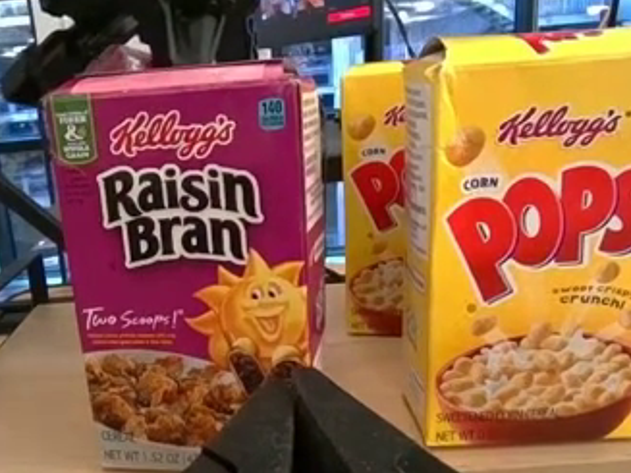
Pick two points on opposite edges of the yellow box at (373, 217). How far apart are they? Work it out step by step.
Actual span ≈ 12.3 cm
Edge pixels: (373, 64), (373, 333)
Span in pixels = 333 - 64 = 269 px
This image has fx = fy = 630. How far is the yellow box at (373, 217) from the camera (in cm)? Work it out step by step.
Depth = focal length × actual span / span in pixels = 630 × 12.3 / 269 = 28.8 cm
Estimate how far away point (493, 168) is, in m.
0.181
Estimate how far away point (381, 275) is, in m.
0.294
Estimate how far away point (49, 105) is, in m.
0.178
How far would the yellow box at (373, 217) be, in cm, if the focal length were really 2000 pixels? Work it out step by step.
Depth = focal length × actual span / span in pixels = 2000 × 12.3 / 269 = 91.4 cm
